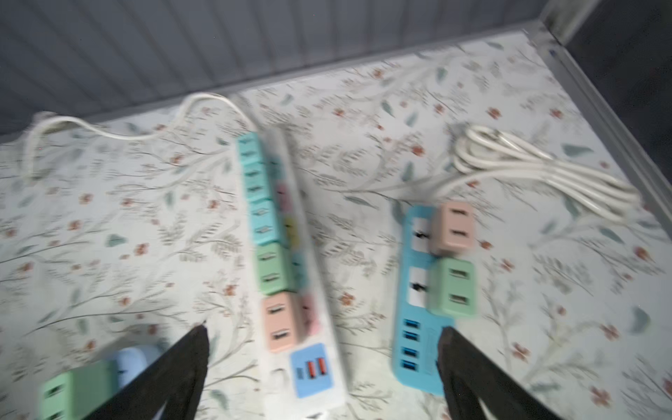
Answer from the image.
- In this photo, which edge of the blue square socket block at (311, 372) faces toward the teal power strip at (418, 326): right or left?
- Right.
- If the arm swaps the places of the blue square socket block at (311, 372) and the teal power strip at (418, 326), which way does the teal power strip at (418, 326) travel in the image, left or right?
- Left.
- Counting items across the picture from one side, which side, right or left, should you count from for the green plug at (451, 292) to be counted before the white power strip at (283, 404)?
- Right.
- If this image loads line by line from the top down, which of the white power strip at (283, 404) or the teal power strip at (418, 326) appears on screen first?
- The teal power strip.
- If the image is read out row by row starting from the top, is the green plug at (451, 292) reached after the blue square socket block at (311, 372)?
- No.
